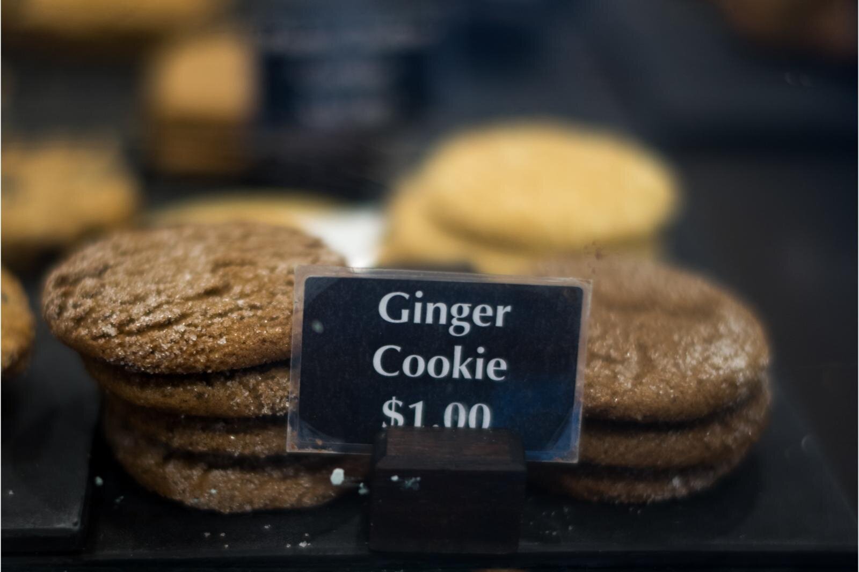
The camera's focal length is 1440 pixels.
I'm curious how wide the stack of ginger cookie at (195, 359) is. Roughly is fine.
I'd say 0.08 m.
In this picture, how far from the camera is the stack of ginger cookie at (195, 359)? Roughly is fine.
I'd say 0.36 m.
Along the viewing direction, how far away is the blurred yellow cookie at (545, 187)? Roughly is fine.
0.56 m from the camera.
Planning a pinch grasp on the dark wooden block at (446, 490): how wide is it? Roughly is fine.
Something like 0.04 m.
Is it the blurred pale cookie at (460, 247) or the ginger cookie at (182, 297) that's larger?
Probably the blurred pale cookie.
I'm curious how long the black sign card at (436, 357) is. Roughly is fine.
Somewhere around 0.07 m.
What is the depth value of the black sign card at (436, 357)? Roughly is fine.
0.37 m, roughly.
